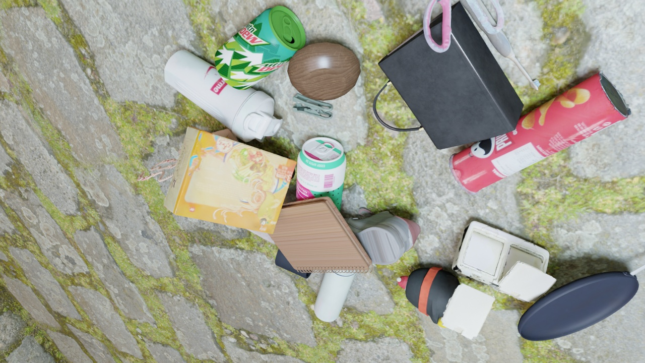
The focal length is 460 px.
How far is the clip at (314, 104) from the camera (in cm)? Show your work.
Endpoints: (292, 99), (332, 113)
Physical size ≈ 7.4 cm
Size in pixels = √((332 − 292)² + (113 − 99)²) = 42 px
Depth = focal length × physical size / size in pixels = 460 × 7.4 / 42 = 81.0 cm
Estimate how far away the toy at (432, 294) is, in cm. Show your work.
Endpoints: (400, 277), (448, 301)
Physical size ≈ 10.7 cm
Size in pixels = √((448 − 400)² + (301 − 277)²) = 54 px
Depth = focal length × physical size / size in pixels = 460 × 10.7 / 54 = 91.1 cm
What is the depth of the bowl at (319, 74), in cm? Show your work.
Endpoints: (287, 71), (360, 71)
Physical size ≈ 11.6 cm
Size in pixels = 360 − 287 = 73 px
Depth = focal length × physical size / size in pixels = 460 × 11.6 / 73 = 73.1 cm
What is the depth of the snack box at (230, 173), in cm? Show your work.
Endpoints: (175, 167), (283, 202)
Physical size ≈ 20.1 cm
Size in pixels = √((283 − 175)² + (202 − 167)²) = 114 px
Depth = focal length × physical size / size in pixels = 460 × 20.1 / 114 = 81.1 cm
